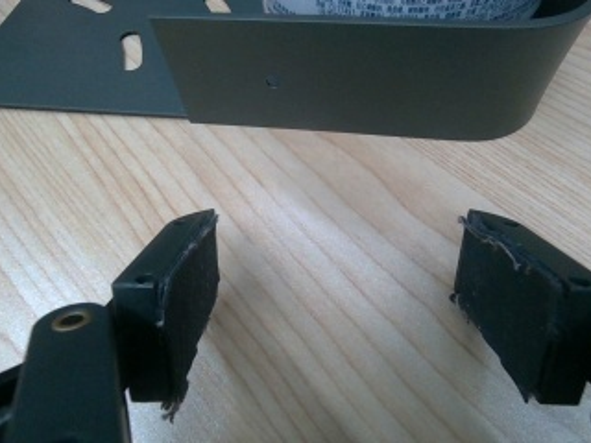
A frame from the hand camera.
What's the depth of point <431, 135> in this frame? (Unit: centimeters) 13.1 cm
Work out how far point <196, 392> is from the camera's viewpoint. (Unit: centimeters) 9.7 cm
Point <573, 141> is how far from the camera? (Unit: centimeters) 12.7 cm
